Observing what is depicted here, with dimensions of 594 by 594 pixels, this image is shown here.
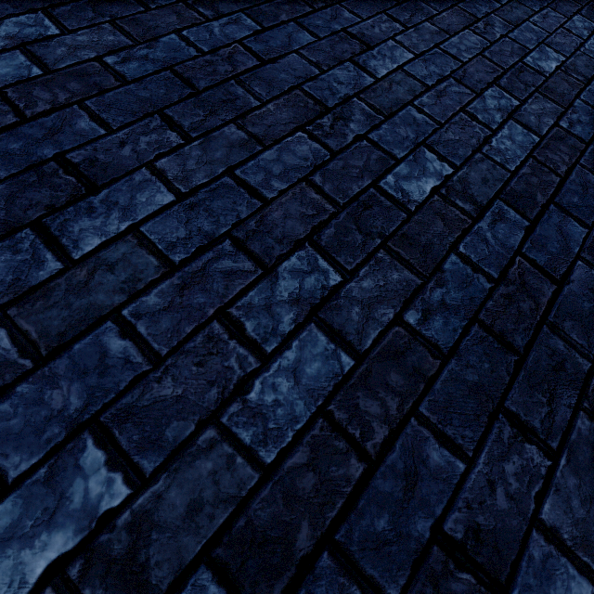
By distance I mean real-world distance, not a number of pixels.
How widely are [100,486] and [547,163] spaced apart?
6.54ft

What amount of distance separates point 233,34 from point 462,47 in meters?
1.28

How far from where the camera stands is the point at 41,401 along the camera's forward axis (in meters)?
0.68

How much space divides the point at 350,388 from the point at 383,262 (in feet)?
1.42

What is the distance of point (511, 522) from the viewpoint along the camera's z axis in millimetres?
729

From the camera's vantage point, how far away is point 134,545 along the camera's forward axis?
0.60 meters

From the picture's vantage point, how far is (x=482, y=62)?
1.64 meters

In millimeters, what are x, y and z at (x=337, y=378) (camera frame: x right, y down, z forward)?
(109, 220, 805)

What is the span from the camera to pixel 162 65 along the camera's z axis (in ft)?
3.96

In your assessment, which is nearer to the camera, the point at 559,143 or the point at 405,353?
the point at 405,353

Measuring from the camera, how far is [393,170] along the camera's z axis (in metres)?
1.17

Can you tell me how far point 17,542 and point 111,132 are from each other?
1140 mm

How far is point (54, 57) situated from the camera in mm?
1128

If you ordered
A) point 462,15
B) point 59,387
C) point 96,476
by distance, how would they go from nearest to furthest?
1. point 96,476
2. point 59,387
3. point 462,15

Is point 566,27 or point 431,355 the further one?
point 566,27

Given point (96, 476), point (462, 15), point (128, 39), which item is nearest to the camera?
point (96, 476)

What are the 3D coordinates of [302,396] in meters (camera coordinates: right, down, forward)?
(0.01, 0.26, 0.77)

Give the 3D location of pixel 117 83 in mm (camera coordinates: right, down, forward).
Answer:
(-679, -805, 1123)

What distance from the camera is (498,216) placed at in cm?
116

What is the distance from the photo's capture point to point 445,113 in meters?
1.39

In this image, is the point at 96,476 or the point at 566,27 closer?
the point at 96,476

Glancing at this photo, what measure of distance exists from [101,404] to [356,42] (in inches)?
75.4

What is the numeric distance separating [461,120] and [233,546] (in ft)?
5.89
